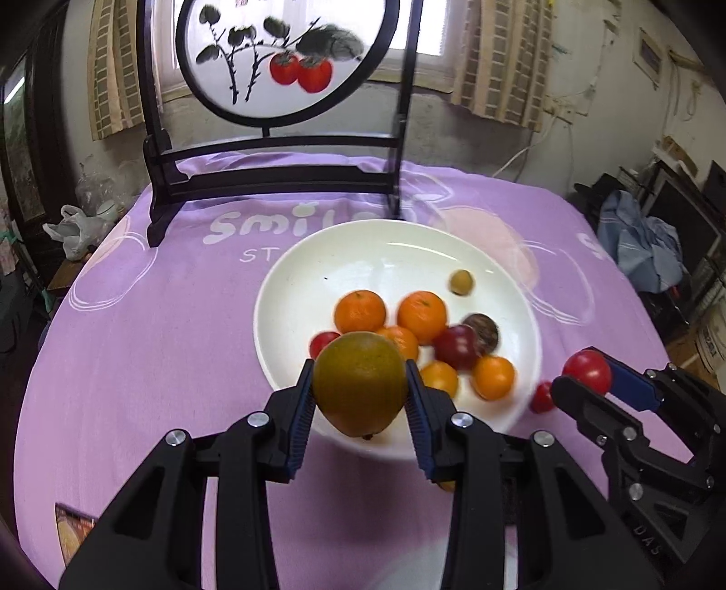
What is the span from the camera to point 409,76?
24.4 centimetres

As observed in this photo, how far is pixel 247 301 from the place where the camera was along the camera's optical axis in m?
0.258

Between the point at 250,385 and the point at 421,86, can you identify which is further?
the point at 421,86

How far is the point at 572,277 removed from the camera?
1.027 ft

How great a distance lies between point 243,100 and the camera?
0.862 feet

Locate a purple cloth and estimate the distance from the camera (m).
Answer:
[159,341], 0.218 m

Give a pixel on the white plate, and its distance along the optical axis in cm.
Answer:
(317, 259), 28.3 cm

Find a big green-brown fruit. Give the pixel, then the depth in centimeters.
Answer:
(358, 388), 9.3 centimeters

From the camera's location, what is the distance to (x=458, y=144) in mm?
873

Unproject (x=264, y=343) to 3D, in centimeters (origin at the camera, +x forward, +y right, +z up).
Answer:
(19.9, -7.1, -3.4)

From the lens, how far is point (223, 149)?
0.978 feet

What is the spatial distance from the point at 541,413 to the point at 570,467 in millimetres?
200

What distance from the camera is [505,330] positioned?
0.811 ft

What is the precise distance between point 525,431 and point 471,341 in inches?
4.05

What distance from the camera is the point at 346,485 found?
0.164 metres

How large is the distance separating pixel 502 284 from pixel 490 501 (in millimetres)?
264

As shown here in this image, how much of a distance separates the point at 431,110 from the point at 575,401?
993 mm

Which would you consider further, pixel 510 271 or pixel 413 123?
pixel 413 123

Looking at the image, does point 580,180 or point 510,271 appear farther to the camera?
point 580,180

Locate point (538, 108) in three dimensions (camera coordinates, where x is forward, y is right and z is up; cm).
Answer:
(59.8, 57.7, 61.1)

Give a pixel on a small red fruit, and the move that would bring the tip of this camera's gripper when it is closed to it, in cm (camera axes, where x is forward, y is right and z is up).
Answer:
[542, 397], offset (6.5, 16.2, -5.2)
